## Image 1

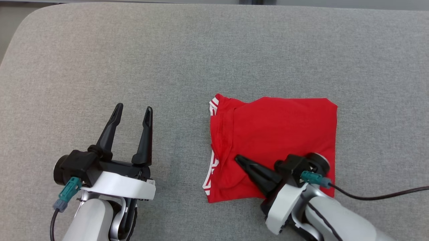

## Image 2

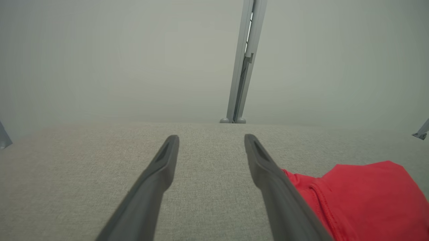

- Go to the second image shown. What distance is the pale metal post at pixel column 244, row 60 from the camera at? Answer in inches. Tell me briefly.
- It's about 25 inches away.
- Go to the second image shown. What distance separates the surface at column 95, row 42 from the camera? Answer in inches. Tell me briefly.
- About 21 inches.
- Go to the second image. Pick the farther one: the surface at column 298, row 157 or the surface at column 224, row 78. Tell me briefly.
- The surface at column 224, row 78 is more distant.
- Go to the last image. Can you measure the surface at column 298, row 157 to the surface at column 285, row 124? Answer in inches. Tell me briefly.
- Around 20 inches.
